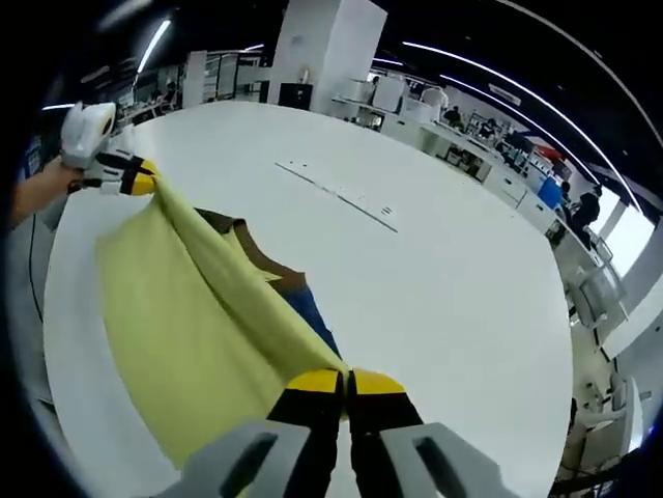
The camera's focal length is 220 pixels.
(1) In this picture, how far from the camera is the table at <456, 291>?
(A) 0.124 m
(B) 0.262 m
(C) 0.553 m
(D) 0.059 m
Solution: (B) 0.262 m
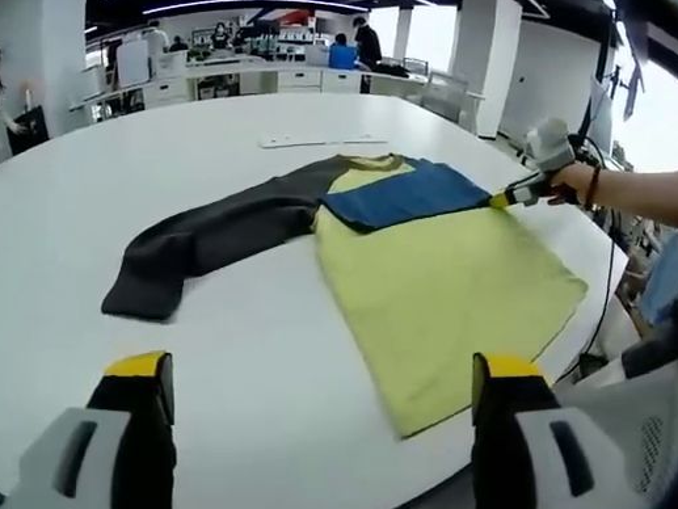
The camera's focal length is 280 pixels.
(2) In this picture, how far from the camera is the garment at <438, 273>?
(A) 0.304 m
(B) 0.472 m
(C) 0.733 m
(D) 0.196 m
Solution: (A) 0.304 m
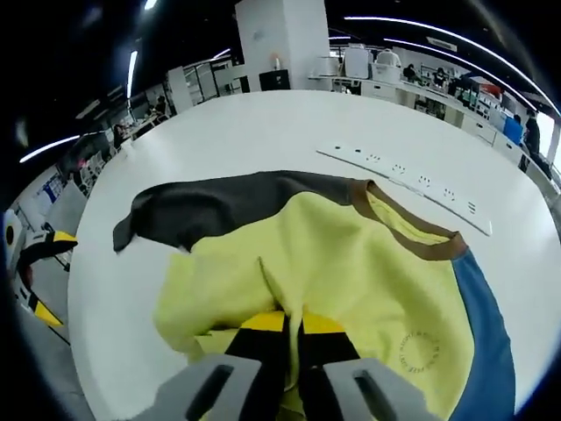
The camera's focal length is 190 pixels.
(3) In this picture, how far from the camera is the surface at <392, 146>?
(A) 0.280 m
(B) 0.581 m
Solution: (A) 0.280 m
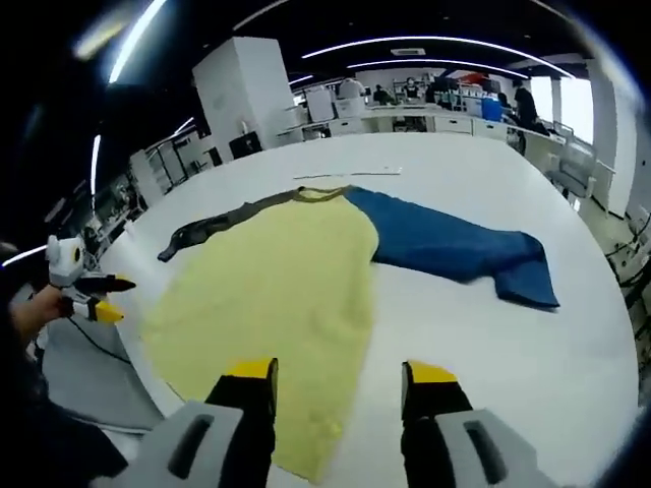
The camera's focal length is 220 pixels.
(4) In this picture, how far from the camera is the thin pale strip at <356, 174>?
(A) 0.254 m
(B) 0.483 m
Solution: (B) 0.483 m
